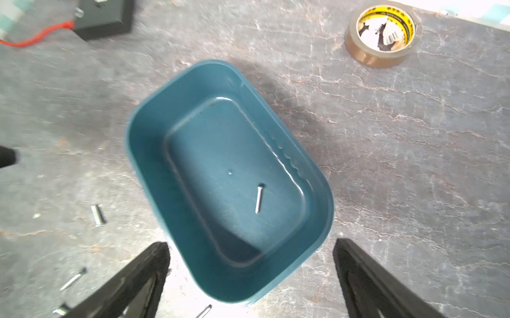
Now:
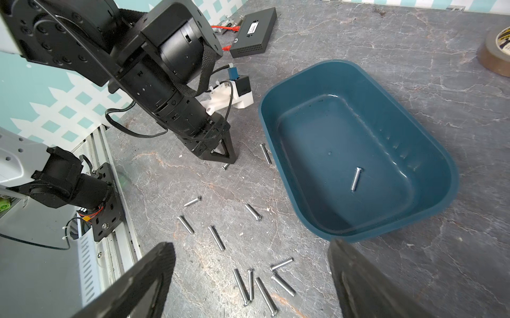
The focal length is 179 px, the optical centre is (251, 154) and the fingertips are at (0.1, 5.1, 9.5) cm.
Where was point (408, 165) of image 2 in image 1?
[299, 175]
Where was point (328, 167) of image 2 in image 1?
[231, 190]
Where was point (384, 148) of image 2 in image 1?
[279, 158]
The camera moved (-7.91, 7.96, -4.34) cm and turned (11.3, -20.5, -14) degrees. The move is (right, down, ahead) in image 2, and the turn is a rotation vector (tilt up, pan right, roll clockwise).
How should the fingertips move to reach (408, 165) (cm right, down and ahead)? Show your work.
Same point in image 1: (299, 175)
Lens distortion: small
Corrected for the turn = (299, 175) rotated by (-11.3, 20.5, 14) degrees = (370, 243)
Shift in y = 243 - 165 = 78 px
Pixels from centre = 243 - 154 = 89 px
Depth = (focal length × move down - pixels from centre × move ahead) / shift = (179 × 7.96 - 89 × (-4.34)) / 78 = (1424.84 - (-386.26)) / 78 = 1811.1 / 78 = 23.2 cm
Right of the camera ≈ 20.5 cm
Down from the camera ≈ 1.4 cm
Offset = (right, down, depth) - fingertips = (20.5, 1.4, 23.2) - (0.1, 5.1, 9.5) = (20.4, -3.7, 13.7) cm
Between the fingers? no
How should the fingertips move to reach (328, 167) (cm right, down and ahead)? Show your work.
Same point in image 1: (231, 190)
Lens distortion: small
Corrected for the turn = (231, 190) rotated by (-11.3, 20.5, 14) degrees = (283, 231)
Shift in y = 231 - 167 = 64 px
Pixels from centre = 231 - 154 = 77 px
Depth = (focal length × move down - pixels from centre × move ahead) / shift = (179 × 7.96 - 77 × (-4.34)) / 64 = (1424.84 - (-334.18)) / 64 = 1759.02 / 64 = 27.5 cm
Right of the camera ≈ 12.0 cm
Down from the camera ≈ 1.9 cm
Offset = (right, down, depth) - fingertips = (12.0, 1.9, 27.5) - (0.1, 5.1, 9.5) = (11.9, -3.2, 18.0) cm
Between the fingers? no
